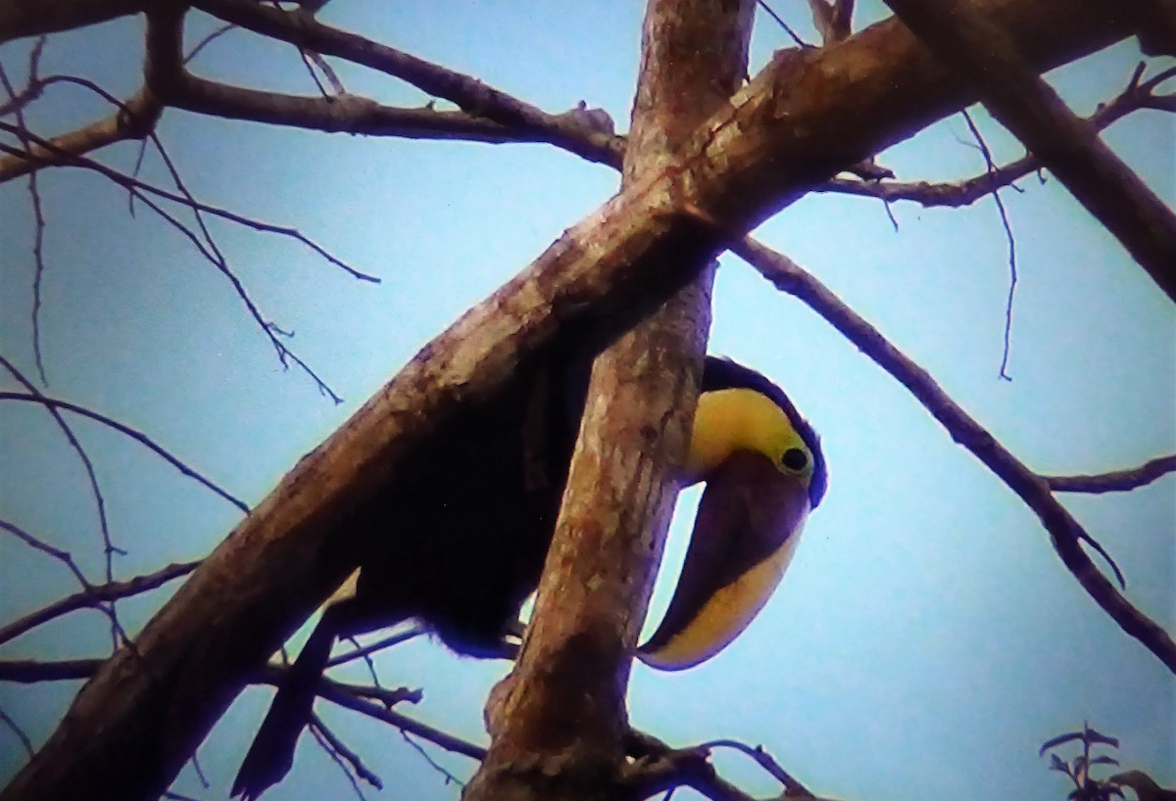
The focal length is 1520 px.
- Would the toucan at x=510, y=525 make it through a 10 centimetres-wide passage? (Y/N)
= N
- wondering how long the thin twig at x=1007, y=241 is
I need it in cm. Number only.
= 17.2
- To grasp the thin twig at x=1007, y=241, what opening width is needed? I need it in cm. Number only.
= 0.6
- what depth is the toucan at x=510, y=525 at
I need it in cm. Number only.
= 100.7
